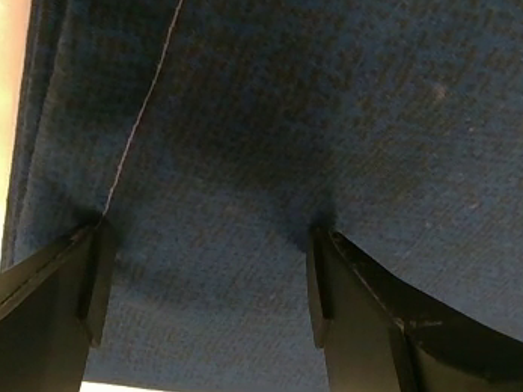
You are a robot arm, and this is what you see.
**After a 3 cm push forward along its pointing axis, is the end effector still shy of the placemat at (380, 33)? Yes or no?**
No

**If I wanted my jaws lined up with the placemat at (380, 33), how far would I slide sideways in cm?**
3.5 cm right, more or less.

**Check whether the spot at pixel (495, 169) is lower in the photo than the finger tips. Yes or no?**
No.

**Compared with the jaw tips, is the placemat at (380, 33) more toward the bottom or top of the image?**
The placemat at (380, 33) is closer to the top edge than the jaw tips.

